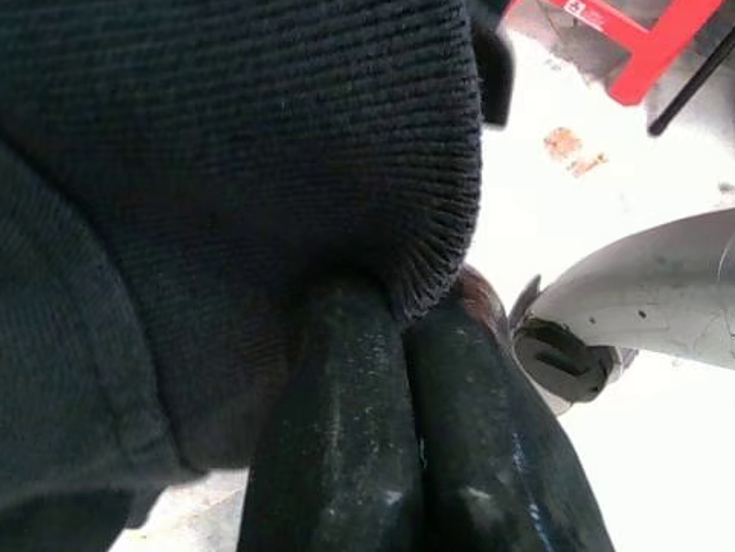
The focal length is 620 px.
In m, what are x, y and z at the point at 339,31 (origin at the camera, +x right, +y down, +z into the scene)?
(-0.003, -0.026, 0.064)

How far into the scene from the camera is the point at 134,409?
9.8 cm

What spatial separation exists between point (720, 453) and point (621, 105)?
56.3 cm

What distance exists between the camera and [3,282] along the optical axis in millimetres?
83

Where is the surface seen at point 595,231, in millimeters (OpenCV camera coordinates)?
(344, -69, 943)

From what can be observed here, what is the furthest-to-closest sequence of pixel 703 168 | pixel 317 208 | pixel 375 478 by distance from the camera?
pixel 703 168
pixel 317 208
pixel 375 478

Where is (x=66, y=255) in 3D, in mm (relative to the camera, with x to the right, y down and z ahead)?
(-41, -3, 83)

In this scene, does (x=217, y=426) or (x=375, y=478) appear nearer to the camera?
(x=375, y=478)

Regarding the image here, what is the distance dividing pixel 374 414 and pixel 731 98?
1.262 meters

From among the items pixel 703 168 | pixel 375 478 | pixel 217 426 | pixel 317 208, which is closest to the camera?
pixel 375 478

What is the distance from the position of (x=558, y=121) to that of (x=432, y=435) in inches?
40.32

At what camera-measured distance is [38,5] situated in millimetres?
63

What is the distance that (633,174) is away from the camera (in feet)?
3.262

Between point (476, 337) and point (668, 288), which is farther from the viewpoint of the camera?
point (668, 288)

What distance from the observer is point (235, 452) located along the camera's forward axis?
106 millimetres

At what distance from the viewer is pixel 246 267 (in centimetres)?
9.0

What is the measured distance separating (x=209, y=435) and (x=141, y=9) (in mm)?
69

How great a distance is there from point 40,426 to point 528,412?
7.4cm

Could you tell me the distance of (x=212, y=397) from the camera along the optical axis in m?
0.102

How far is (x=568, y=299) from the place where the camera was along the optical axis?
44.9 cm

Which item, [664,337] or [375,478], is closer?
[375,478]

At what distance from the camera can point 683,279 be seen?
0.355 m
